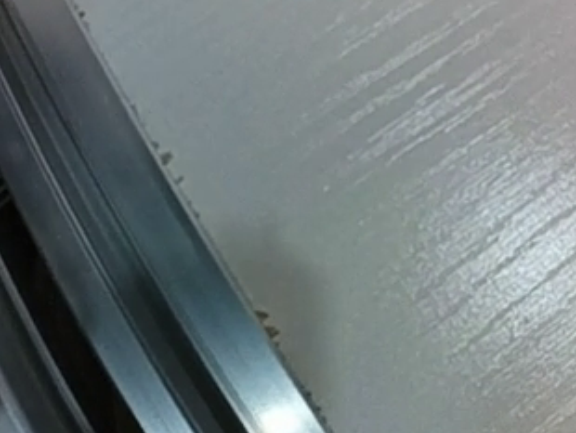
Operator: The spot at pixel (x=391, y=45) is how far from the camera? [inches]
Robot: roughly 4 in
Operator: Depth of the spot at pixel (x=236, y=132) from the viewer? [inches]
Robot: roughly 4 in
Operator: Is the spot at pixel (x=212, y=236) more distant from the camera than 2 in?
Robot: yes
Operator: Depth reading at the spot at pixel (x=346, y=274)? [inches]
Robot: roughly 4 in
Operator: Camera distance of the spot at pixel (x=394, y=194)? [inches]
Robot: roughly 4 in
